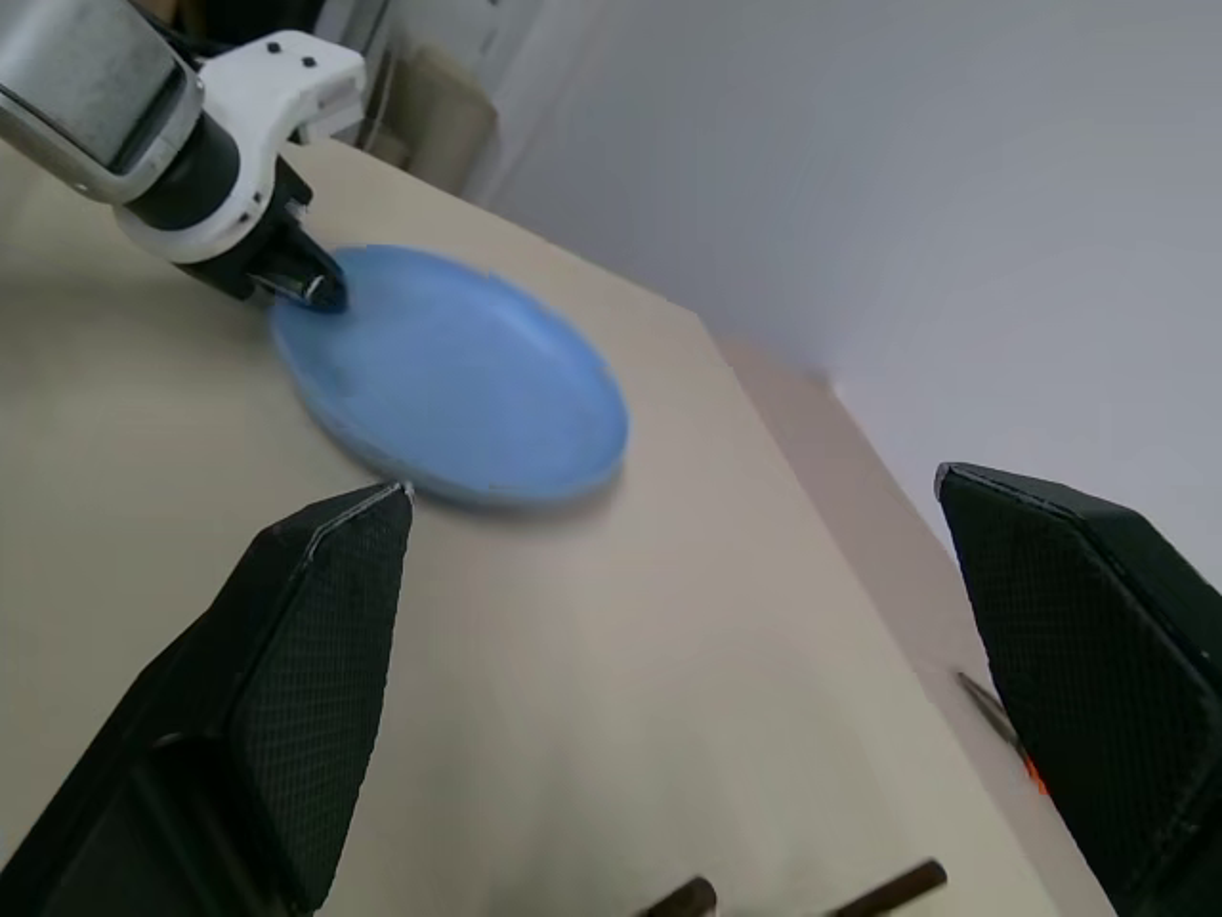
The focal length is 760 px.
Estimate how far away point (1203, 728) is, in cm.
5.8
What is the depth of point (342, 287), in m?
0.368
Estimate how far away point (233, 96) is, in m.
0.298
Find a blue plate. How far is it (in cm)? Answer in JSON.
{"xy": [451, 383], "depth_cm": 42.8}
